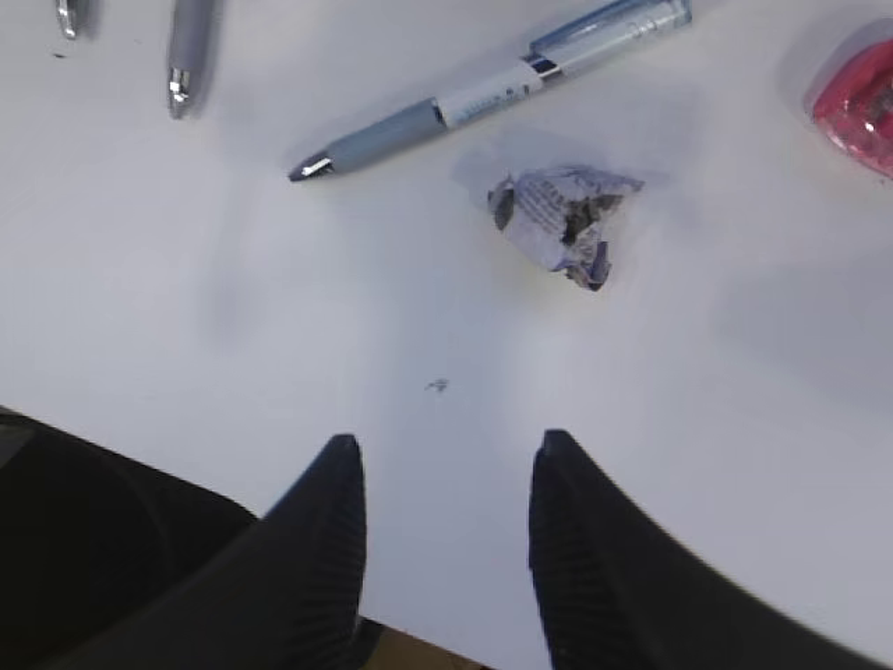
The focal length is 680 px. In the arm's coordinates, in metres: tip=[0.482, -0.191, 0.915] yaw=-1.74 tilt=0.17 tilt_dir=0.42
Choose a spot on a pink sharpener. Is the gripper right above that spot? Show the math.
Pink sharpener: pixel (858, 92)
Spot straight below the gripper: (468, 280)
Gap right in the image ≈ 0.117 m
Gap up in the image ≈ 0.063 m
Image right, in the arm's axes = (cos(yaw), sin(yaw)) = (cos(-1.74), sin(-1.74)) = (-0.168, -0.986)
Image up, in the arm's axes = (-sin(yaw), cos(yaw)) = (0.986, -0.168)
Move = gap right × image right + gap up × image up = 0.117 × (-0.168, -0.986) + 0.063 × (0.986, -0.168) = (0.042, -0.126) m
New position = tip + move = (0.482, -0.191) + (0.042, -0.126) = (0.524, -0.317) m
Length of the move = √(0.042² + (-0.126)²) = 0.133 m
Lined up (within 0.02 m)? 0.133 ≥ 0.02, so no
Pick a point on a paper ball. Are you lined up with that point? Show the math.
Paper ball: pixel (560, 215)
Spot straight below the gripper: (468, 280)
Gap right in the image ≈ 0.028 m
Gap up in the image ≈ 0.027 m
Image right, in the arm's axes = (cos(yaw), sin(yaw)) = (cos(-1.74), sin(-1.74)) = (-0.168, -0.986)
Image up, in the arm's axes = (-sin(yaw), cos(yaw)) = (0.986, -0.168)
Move = gap right × image right + gap up × image up = 0.028 × (-0.168, -0.986) + 0.027 × (0.986, -0.168) = (0.022, -0.032) m
New position = tip + move = (0.482, -0.191) + (0.022, -0.032) = (0.504, -0.223) m
Length of the move = √(0.022² + (-0.032)²) = 0.039 m
Lined up (within 0.02 m)? 0.039 ≥ 0.02, so no
